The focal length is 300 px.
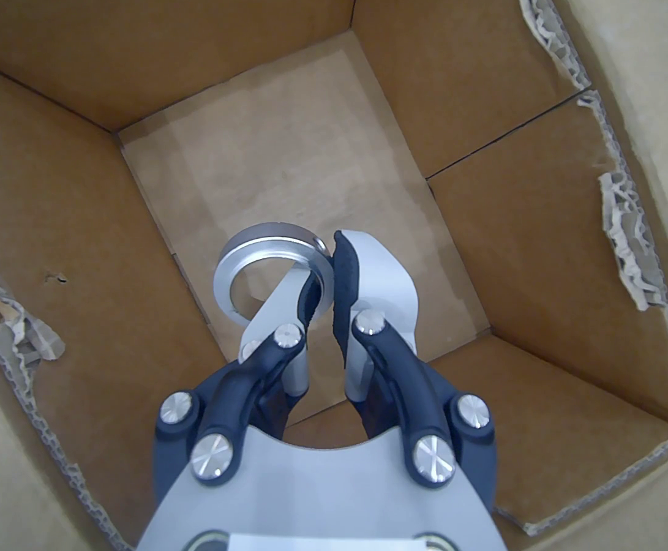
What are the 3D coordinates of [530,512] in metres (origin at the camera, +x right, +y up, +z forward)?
(0.085, -0.103, 0.123)

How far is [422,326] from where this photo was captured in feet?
0.84

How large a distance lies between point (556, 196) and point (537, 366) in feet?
0.41

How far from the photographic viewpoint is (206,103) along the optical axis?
0.22 meters

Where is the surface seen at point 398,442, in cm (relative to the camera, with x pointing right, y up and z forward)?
(1.4, -3.8, 6.8)

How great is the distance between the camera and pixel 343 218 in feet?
0.79

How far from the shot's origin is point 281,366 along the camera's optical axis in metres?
0.08

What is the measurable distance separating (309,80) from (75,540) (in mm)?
293

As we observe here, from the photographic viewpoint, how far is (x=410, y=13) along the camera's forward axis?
150 mm

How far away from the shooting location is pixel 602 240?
0.12 meters

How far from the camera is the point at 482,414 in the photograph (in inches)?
2.81

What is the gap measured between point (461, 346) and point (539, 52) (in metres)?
0.22

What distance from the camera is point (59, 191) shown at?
146mm

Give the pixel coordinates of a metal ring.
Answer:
[262,237]

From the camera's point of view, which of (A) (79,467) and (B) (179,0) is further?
(B) (179,0)

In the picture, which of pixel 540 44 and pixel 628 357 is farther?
pixel 628 357

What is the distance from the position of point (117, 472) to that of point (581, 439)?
212 millimetres

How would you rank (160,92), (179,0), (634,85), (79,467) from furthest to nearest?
(160,92)
(179,0)
(79,467)
(634,85)
